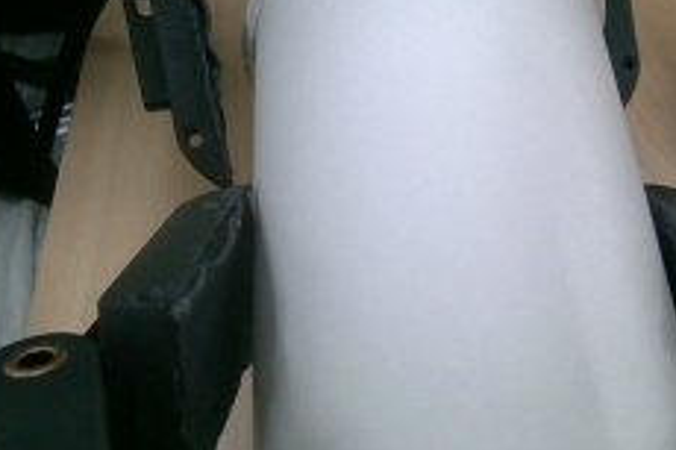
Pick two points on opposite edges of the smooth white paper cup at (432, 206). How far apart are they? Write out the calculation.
True size ≈ 5.1 cm
Edges: (256, 208), (644, 204)
Apparent size = sqrt((644 - 256)^2 + (208 - 204)^2) = 388 px
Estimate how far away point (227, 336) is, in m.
0.078
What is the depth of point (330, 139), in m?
0.080
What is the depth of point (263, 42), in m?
0.102
